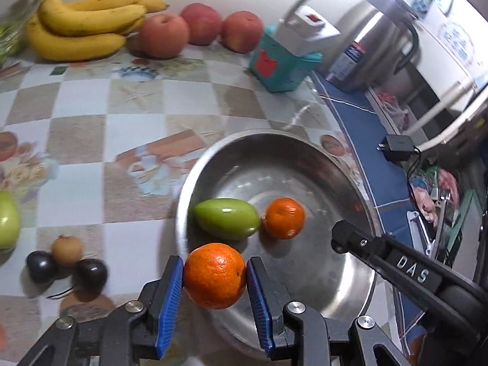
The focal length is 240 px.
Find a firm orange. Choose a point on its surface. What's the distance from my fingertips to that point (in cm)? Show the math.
Where the fingertips would meet: at (211, 261), depth ≈ 13.1 cm
Firm orange: at (215, 274), depth ≈ 11.2 cm
Ahead = object depth - fingertip depth = 11.2 - 13.1 = -1.9 cm
Right of the fingertips ≈ 0.2 cm
Down from the fingertips ≈ 0.1 cm
Total distance = sqrt(ahead^2 + right^2 + down^2) = sqrt((-1.9)^2 + 0.2^2 + 0.1^2) = 1.9 cm
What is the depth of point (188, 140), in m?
0.251
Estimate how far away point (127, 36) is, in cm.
30.2
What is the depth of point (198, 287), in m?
0.112
